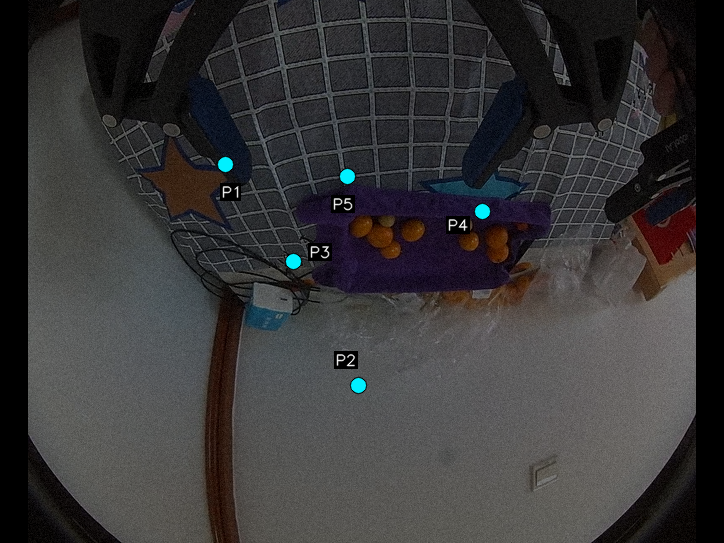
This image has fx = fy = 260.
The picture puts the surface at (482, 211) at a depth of thirty-three centimetres.
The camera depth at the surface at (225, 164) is nine centimetres.
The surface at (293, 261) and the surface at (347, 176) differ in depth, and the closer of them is the surface at (347, 176).
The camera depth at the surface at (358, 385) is fifty-five centimetres.
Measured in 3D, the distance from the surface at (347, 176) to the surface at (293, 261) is twenty-one centimetres.
